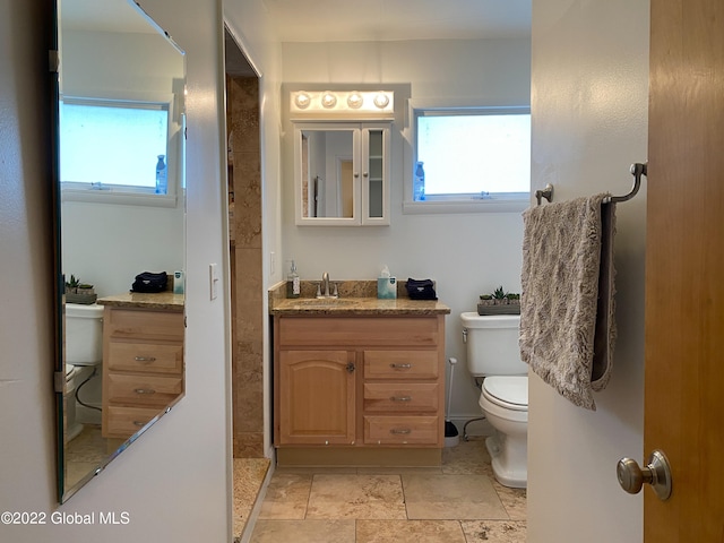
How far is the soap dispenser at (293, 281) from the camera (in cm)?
277.3
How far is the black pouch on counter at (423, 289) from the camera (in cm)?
271.1
